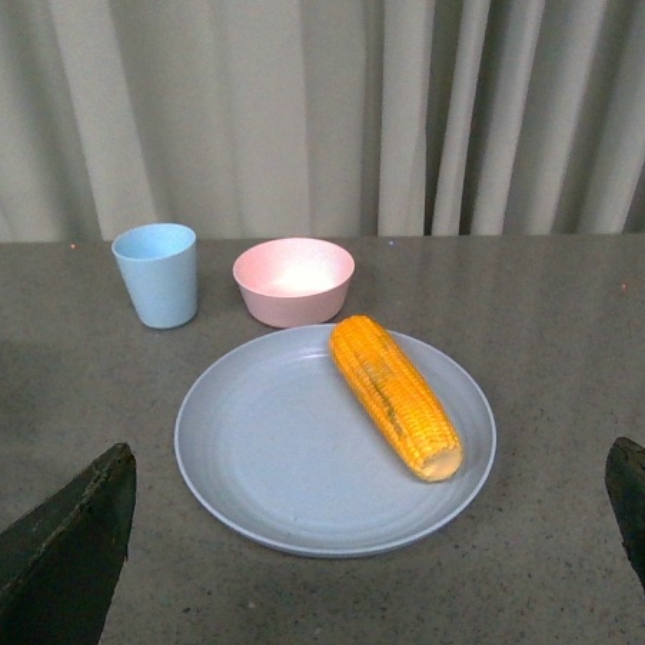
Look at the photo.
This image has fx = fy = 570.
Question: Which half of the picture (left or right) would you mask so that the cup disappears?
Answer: Left.

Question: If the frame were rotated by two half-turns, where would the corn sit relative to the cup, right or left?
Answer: Right.

